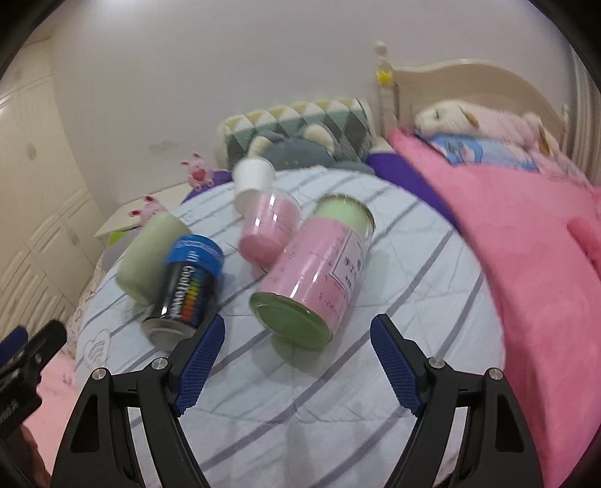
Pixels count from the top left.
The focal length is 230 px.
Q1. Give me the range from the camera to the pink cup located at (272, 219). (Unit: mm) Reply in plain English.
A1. The pink cup located at (272, 219) appears at a camera distance of 232 mm.

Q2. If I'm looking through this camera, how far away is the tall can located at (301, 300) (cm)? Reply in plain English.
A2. From where the picture was taken, the tall can located at (301, 300) is about 13.9 cm away.

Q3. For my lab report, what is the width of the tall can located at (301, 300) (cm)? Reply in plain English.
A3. The span of the tall can located at (301, 300) from edge to edge is 6.1 cm.

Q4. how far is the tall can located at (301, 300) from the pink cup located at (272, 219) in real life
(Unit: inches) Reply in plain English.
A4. The Euclidean distance from the pink cup located at (272, 219) to the tall can located at (301, 300) measures 4.6 in.

